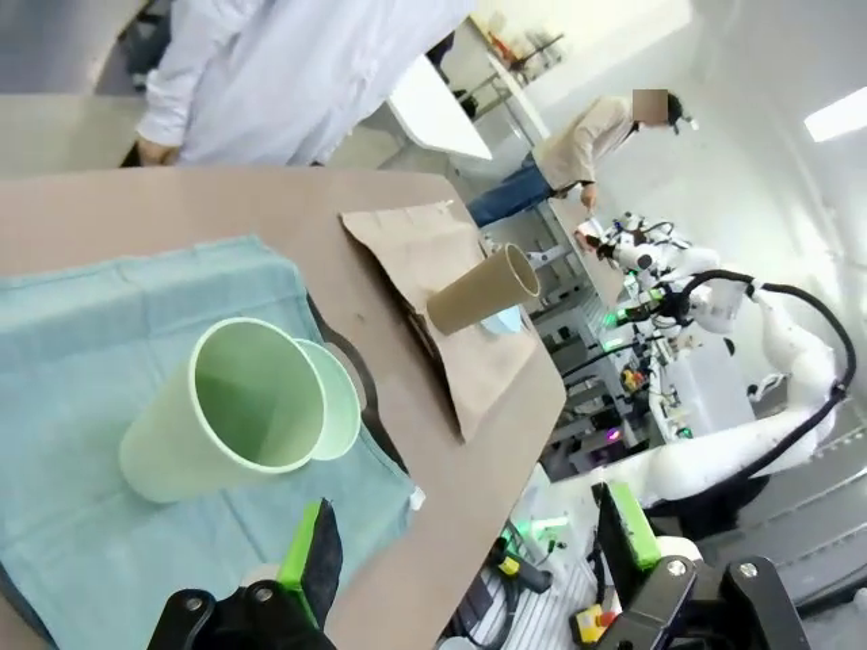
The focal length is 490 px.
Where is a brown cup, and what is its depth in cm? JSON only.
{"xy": [504, 280], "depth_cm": 67.5}
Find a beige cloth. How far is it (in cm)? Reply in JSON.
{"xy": [423, 247], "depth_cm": 83.0}
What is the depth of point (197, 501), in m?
0.339
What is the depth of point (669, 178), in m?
4.088
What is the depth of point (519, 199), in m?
2.553
